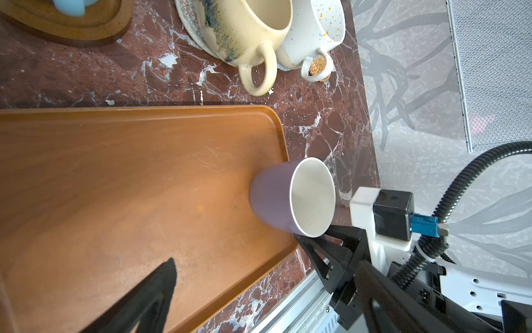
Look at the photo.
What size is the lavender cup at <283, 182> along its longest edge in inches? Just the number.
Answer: 4
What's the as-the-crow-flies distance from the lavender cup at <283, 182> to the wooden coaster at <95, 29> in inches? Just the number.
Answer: 9
